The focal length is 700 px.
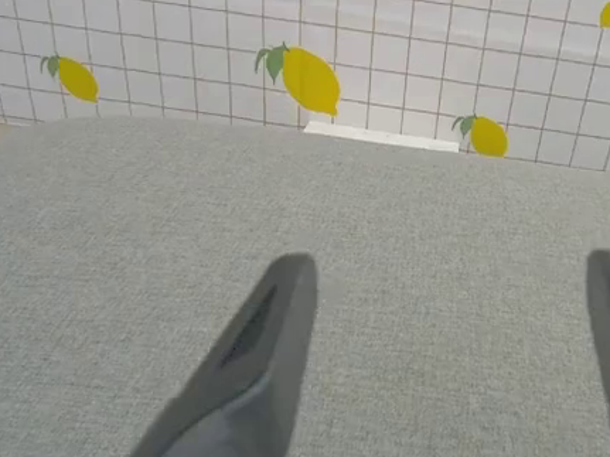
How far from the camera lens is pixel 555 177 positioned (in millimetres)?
411

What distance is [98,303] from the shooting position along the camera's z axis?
31.0cm

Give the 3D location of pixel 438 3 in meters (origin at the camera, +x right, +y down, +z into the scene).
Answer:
(0.169, -0.289, 0.860)

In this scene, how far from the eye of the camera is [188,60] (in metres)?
0.991

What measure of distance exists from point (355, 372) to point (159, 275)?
10.8cm

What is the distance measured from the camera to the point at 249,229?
354 millimetres

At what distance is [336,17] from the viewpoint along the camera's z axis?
90.5 centimetres

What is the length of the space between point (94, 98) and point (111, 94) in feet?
0.090

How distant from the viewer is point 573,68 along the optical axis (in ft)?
2.809

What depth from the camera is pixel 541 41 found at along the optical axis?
2.789 feet

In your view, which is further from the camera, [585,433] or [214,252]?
[214,252]

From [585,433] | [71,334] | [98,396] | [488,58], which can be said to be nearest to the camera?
[585,433]

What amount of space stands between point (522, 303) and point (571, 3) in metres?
0.652

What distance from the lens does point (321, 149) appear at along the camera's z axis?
449mm

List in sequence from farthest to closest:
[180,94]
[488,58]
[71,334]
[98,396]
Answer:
1. [180,94]
2. [488,58]
3. [71,334]
4. [98,396]

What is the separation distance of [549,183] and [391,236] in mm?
123

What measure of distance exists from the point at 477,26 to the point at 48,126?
22.45 inches

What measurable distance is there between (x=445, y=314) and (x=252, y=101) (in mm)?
754

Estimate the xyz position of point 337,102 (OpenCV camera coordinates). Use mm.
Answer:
(47, -179, 969)

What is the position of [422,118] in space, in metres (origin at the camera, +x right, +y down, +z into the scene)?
(0.164, -0.157, 0.948)

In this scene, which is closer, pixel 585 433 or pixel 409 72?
pixel 585 433

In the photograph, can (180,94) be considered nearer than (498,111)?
No

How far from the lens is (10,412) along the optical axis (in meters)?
0.262
